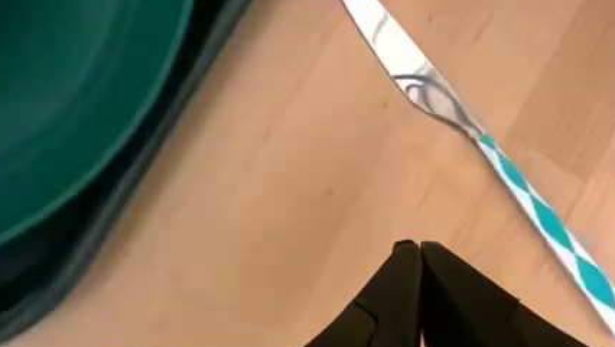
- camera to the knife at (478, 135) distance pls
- ~0.216m.
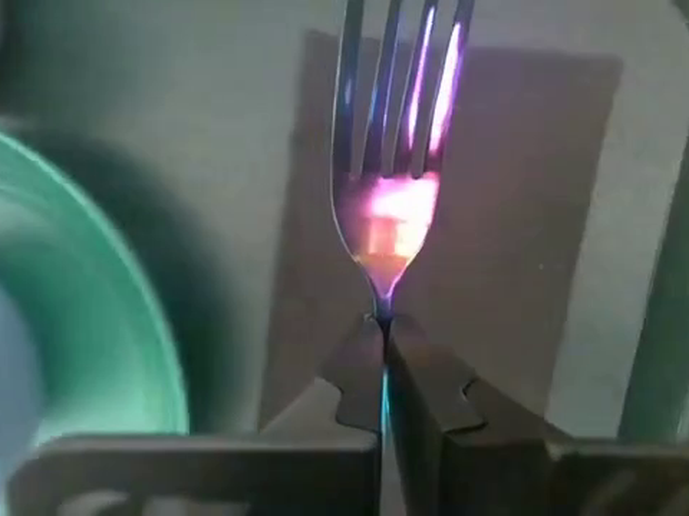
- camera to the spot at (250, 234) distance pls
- ~0.197m.
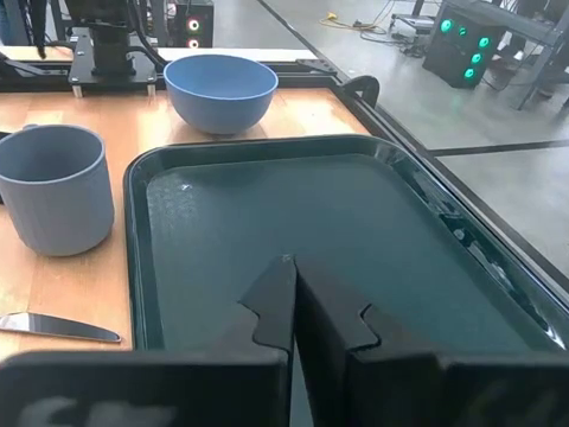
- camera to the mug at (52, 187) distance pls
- ~0.270m.
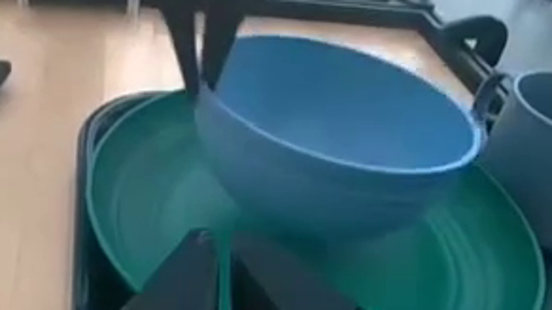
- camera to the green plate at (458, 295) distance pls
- ~0.350m.
